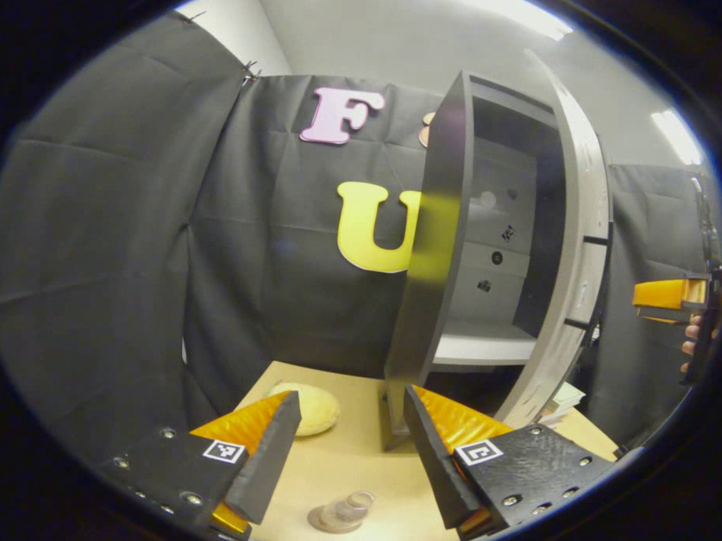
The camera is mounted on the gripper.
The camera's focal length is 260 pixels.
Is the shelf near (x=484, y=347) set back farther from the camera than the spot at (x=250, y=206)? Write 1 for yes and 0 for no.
0
